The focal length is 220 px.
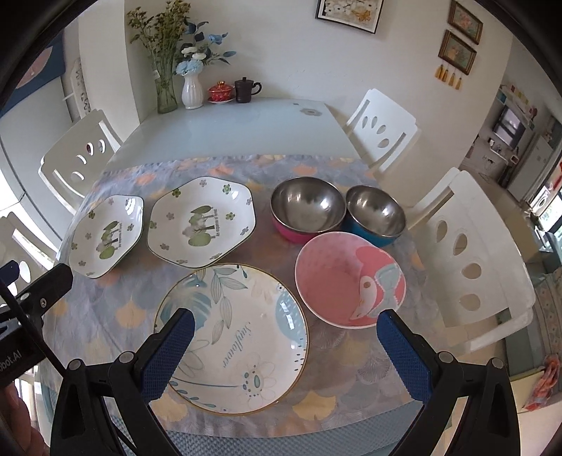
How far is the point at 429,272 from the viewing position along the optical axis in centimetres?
41.8

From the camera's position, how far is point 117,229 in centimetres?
34.1

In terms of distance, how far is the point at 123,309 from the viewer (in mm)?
262

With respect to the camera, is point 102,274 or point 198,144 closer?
point 102,274

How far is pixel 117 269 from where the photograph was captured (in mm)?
296

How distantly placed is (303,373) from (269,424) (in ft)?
0.278

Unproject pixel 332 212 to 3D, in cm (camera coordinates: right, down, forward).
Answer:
(8.2, -6.1, 35.0)

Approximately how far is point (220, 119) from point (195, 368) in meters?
0.742

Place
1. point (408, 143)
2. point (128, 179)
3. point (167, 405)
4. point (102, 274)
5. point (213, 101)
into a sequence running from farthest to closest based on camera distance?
point (213, 101) > point (408, 143) > point (128, 179) > point (102, 274) > point (167, 405)

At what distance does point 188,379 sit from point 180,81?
99.7 cm

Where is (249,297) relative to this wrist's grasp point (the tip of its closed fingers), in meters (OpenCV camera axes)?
(-0.048, 0.032, 0.168)

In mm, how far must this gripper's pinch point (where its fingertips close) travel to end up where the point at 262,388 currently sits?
170

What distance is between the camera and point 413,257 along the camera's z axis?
14.57 inches

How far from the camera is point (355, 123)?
0.747m

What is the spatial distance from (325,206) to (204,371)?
317 mm

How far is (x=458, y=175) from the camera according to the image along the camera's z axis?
0.346m

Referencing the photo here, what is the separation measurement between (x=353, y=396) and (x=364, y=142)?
78.1 centimetres

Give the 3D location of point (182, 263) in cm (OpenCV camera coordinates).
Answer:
(-15.7, 2.3, 31.5)

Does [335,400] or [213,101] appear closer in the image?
[335,400]

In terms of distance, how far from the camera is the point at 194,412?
7.94 inches

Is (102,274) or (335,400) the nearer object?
(335,400)

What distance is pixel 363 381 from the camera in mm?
244

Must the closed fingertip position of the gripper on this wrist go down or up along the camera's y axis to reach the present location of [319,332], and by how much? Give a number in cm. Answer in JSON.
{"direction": "down", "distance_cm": 7.9}

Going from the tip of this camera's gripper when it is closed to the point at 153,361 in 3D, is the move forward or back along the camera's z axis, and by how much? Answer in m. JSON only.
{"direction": "back", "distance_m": 0.064}

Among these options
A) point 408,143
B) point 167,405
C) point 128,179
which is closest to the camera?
point 167,405

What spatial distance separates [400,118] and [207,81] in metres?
0.776

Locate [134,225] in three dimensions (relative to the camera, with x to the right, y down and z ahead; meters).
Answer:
(-0.291, -0.046, 0.350)
